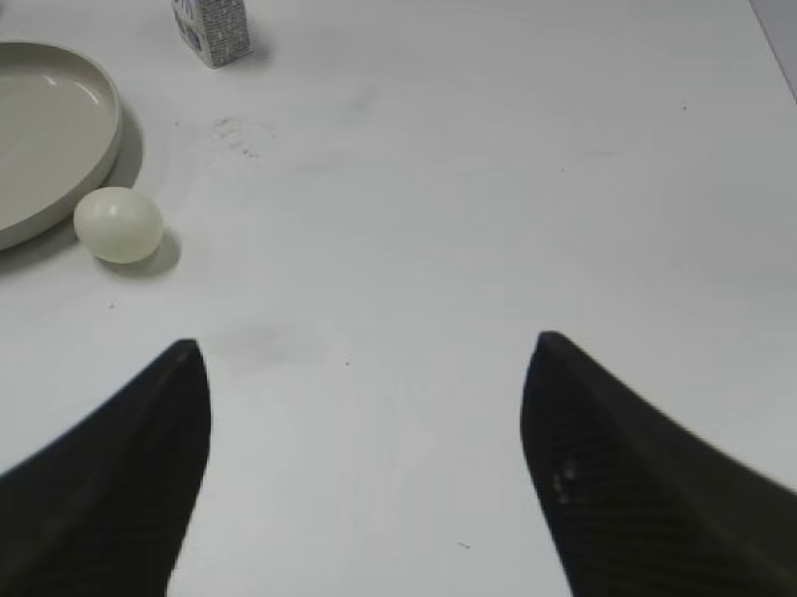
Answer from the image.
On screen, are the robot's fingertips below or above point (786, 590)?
In the photo, the robot's fingertips are above point (786, 590).
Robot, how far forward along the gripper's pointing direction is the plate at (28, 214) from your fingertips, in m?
Approx. 0.293 metres.
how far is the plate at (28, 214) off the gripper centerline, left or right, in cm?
Estimate: 20.9 centimetres left.
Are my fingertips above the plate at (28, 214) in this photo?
No.
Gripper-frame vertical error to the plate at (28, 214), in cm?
It's 7.5 centimetres down in the gripper's frame.
